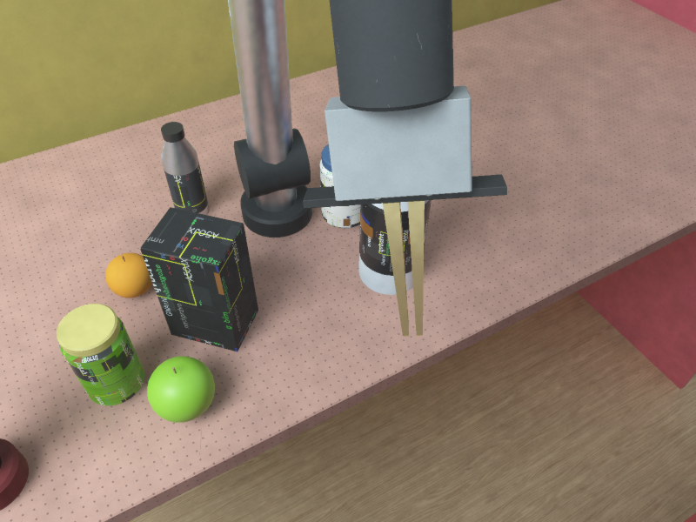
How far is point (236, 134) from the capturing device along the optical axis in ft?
3.523

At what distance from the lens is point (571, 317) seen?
6.348 feet

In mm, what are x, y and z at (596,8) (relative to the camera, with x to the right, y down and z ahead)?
(582, -592, 1413)

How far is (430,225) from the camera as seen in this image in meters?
0.919

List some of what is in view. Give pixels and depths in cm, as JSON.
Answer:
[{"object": "box", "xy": [202, 277], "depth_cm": 66.5}, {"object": "jar", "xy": [101, 354], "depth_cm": 64.1}]

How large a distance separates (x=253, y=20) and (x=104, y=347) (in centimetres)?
38.7

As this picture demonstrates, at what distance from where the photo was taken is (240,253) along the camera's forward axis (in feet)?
2.292

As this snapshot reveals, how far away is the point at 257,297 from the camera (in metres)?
0.822

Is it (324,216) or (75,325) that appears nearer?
(75,325)

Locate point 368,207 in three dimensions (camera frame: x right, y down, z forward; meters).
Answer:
(0.025, -0.065, 0.731)

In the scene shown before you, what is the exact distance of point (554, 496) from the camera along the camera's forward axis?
154.9cm

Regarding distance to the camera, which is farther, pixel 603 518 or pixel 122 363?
pixel 603 518

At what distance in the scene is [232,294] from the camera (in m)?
0.702

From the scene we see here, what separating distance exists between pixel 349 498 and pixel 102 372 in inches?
41.20

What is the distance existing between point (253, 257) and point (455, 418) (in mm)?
1034

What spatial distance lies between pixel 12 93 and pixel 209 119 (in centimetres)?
31.8

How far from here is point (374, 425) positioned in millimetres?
1679

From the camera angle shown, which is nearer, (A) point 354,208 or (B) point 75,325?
(B) point 75,325
